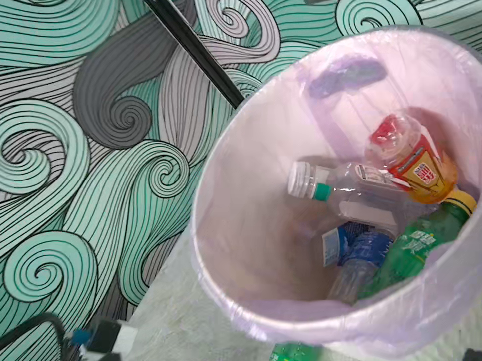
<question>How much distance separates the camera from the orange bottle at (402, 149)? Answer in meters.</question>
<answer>around 0.359m</answer>
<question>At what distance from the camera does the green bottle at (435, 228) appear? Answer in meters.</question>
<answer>around 0.337m</answer>
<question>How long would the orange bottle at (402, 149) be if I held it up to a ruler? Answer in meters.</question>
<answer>around 0.102m</answer>
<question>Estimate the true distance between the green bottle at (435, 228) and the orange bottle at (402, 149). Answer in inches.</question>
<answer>around 3.2in</answer>
